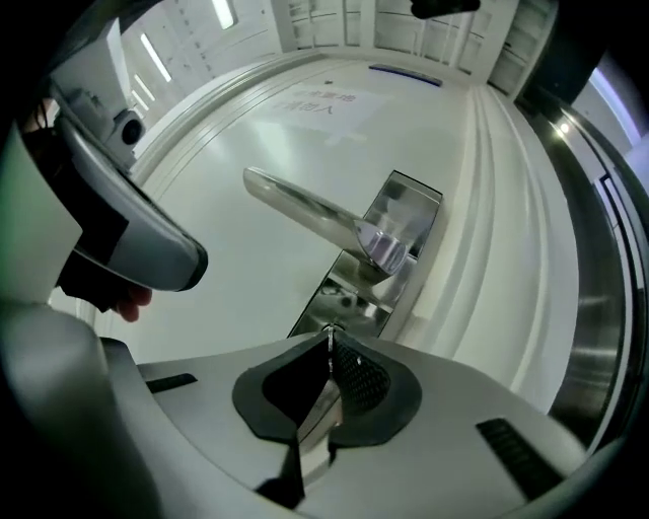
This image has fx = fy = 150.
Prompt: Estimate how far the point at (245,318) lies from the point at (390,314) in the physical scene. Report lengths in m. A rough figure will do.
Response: 0.14 metres

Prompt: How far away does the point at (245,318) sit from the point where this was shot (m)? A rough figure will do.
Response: 0.14 metres

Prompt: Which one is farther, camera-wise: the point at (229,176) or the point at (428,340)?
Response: the point at (229,176)

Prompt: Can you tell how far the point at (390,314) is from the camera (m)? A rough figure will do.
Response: 0.13 metres

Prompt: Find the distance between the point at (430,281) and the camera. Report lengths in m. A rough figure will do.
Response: 0.12 metres

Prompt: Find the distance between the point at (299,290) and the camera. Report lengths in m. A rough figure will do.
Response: 0.14 metres

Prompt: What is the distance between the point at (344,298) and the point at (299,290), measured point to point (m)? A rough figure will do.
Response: 0.05 metres

